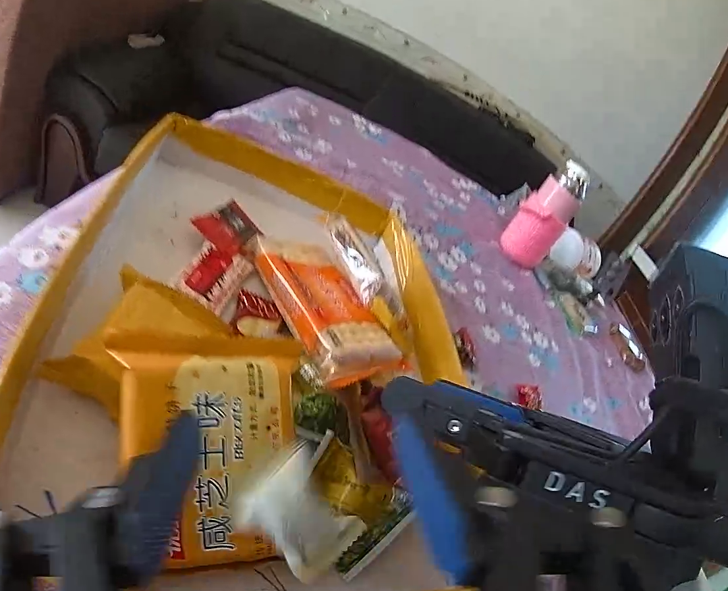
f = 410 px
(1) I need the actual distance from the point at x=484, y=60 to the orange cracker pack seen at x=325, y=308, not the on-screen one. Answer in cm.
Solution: Roughly 176.6 cm.
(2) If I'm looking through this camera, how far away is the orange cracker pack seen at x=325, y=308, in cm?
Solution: Roughly 23.4 cm.
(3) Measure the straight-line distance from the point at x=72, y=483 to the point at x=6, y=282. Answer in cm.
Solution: Roughly 11.6 cm.
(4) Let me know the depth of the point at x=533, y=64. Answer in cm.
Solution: Roughly 151.0 cm.
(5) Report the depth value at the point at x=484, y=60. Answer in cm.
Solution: Roughly 153.2 cm.
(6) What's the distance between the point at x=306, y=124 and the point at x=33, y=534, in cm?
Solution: Roughly 59.4 cm.
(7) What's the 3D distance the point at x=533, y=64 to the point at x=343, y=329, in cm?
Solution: Roughly 184.8 cm.
